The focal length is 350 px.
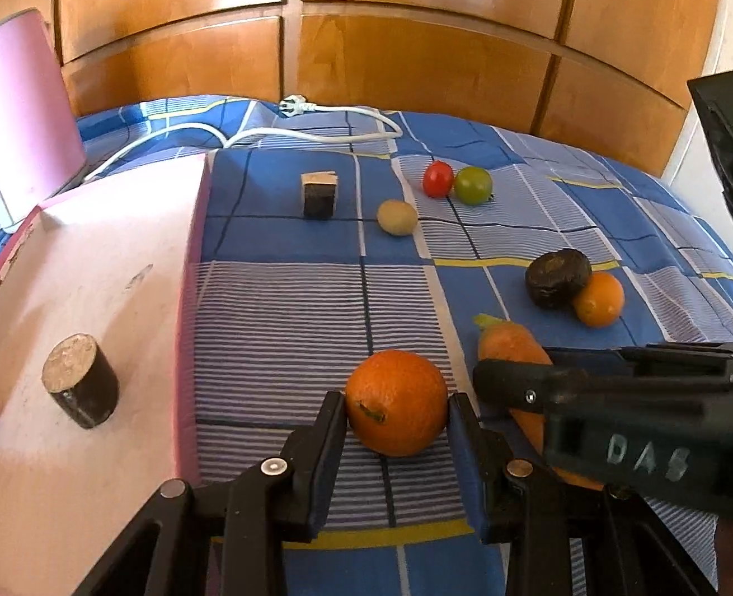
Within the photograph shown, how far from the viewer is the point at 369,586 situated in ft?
0.285

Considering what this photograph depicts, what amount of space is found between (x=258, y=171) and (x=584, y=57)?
0.522 metres

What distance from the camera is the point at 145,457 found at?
0.358ft

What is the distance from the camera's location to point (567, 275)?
17.2 centimetres

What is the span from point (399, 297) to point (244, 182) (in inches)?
6.75

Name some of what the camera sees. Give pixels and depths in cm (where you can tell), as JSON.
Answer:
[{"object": "dark cylinder", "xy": [80, 380]}, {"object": "cut dark block", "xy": [320, 194], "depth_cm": 22.5}, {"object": "pink chair", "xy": [18, 111]}, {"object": "white cable", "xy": [310, 136]}, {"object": "pink board", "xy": [90, 279]}]

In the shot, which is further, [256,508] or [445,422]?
[445,422]

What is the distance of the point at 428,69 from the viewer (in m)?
0.398

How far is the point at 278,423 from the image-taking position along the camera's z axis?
0.429 feet

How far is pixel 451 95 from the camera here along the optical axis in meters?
0.427

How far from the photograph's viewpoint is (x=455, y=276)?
207 mm

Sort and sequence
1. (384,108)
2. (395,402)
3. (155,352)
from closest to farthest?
(395,402)
(155,352)
(384,108)

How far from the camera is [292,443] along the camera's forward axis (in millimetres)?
89

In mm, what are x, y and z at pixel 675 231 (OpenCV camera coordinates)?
(403, -95, 311)

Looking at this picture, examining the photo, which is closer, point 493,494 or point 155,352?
point 493,494

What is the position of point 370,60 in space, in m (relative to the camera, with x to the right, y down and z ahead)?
(-0.002, -0.321, 0.385)

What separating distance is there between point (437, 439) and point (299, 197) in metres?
0.203

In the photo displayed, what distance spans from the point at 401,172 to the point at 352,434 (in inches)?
9.46
